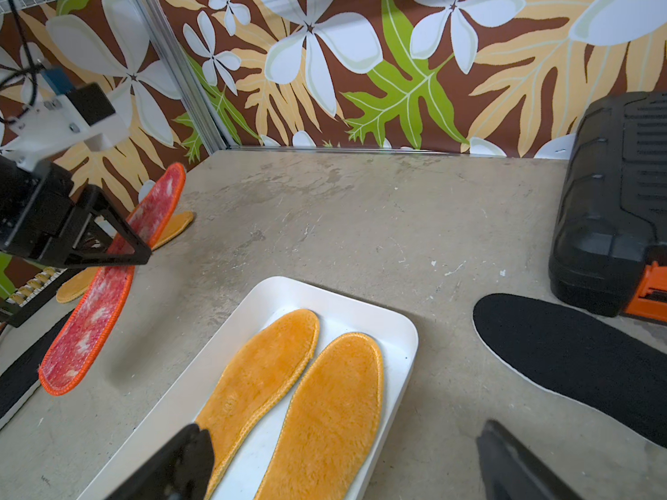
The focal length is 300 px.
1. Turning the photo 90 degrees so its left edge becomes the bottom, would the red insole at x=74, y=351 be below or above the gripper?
Below.
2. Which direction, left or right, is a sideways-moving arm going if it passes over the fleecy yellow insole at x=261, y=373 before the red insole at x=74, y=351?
Left.
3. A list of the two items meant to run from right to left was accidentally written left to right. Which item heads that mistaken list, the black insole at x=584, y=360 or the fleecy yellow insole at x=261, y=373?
The fleecy yellow insole.
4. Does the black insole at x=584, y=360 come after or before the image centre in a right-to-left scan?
Before.
